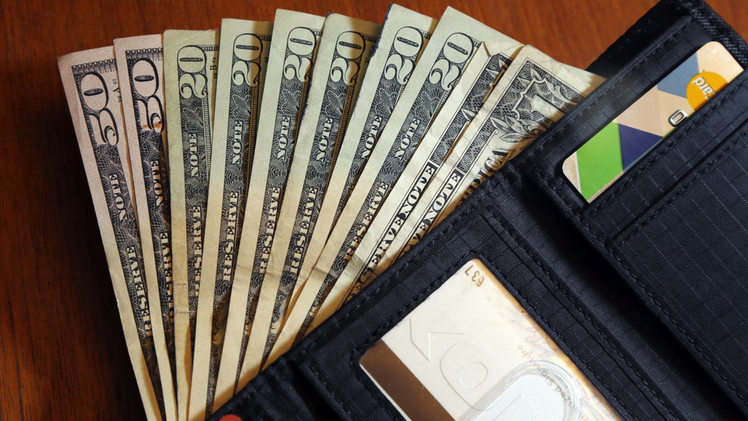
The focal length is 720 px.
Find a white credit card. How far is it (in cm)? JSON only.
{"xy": [479, 360], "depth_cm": 24.2}
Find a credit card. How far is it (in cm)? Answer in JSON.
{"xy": [650, 120], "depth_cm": 24.9}
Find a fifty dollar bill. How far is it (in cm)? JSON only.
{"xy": [150, 172], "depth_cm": 27.1}
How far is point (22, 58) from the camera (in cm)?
28.6
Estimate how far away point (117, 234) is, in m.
0.266
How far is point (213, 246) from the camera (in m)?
0.265
